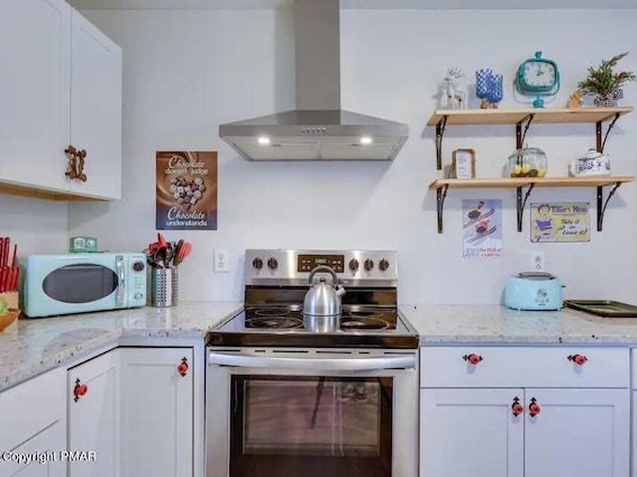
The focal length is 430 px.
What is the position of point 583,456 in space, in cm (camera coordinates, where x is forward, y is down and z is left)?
(157, 79, -96)

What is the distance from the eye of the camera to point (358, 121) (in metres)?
1.79

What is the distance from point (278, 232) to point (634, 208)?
1.80m

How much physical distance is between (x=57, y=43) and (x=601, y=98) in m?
2.40

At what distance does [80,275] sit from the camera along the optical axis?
6.12ft

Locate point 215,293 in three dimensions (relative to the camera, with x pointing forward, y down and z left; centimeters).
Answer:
(227, 29, 54)

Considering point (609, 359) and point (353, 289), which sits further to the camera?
point (353, 289)

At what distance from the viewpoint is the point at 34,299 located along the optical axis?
1.73m

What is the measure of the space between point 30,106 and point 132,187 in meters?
0.76

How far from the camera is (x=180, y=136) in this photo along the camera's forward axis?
2265 mm

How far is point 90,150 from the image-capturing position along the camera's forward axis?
1889 millimetres

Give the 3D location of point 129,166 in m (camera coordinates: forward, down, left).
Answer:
(2.28, -0.38, 0.99)

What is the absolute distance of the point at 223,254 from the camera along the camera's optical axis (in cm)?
226

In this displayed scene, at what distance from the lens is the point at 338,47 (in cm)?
207

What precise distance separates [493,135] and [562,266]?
75cm

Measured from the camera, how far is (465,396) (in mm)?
1581

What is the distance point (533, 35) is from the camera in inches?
87.0

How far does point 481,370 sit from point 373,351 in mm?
403

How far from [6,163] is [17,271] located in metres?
0.54

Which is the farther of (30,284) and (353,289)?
(353,289)
